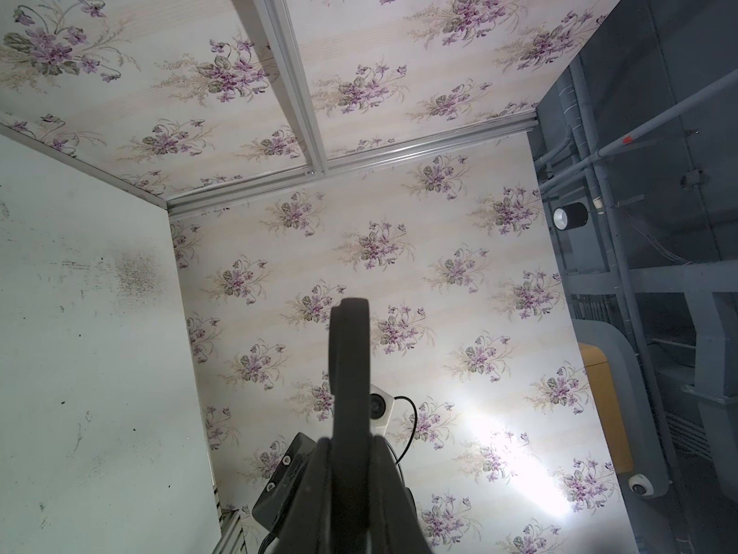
Which one is closer up, the point at 646,255 or the point at 488,528?
=> the point at 488,528
Which is farther from the spot the photo was taken from, the point at 671,342 or the point at 277,103?
=> the point at 671,342
Length of the straight line joining the point at 400,280 and the point at 277,103?
=> 0.47 metres
The point at 400,280 — depth?
=> 0.82 metres
What's the camera's distance to the point at 655,288?
=> 2.11 metres
distance camera the point at 603,209
=> 2.26 metres
Measure the point at 603,209 to the point at 671,342, straight line.
=> 0.93 metres
The point at 488,528 is how far from the point at 655,288?
=> 2.09 metres
